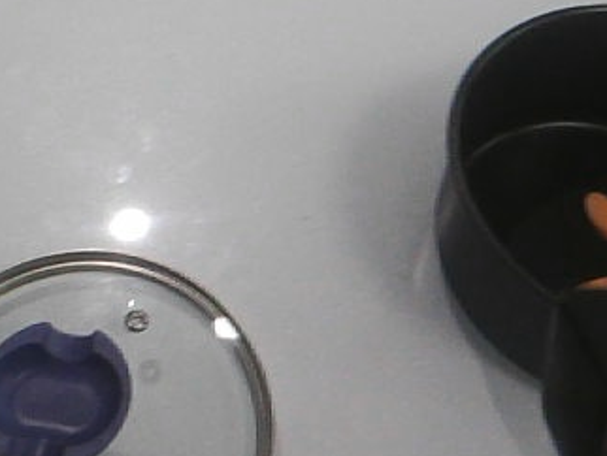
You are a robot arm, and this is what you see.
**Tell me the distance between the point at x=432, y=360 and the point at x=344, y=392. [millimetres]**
43 millimetres

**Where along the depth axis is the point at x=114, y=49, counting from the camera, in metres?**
0.509 metres

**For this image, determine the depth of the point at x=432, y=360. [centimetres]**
43.4 centimetres

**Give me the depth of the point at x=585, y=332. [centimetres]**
9.9 centimetres

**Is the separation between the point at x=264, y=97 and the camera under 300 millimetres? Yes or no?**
no

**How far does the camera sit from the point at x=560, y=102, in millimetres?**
478 millimetres

